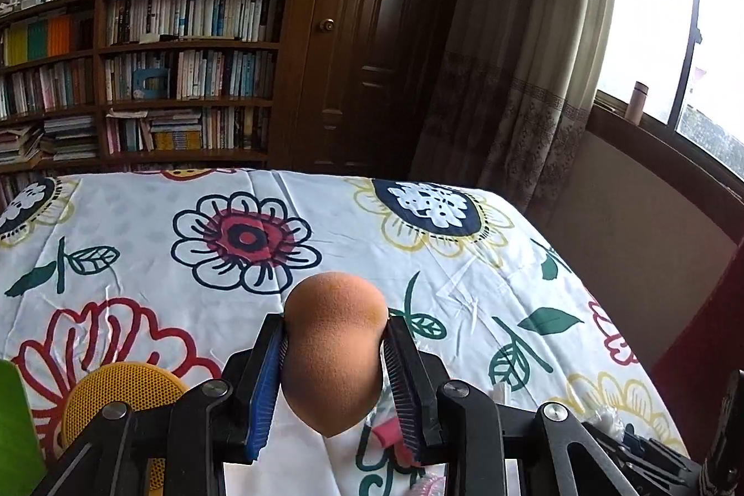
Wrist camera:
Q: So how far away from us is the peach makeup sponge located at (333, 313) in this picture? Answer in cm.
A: The depth is 10.0 centimeters.
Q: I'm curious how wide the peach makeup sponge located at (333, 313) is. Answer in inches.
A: The peach makeup sponge located at (333, 313): about 1.1 inches.
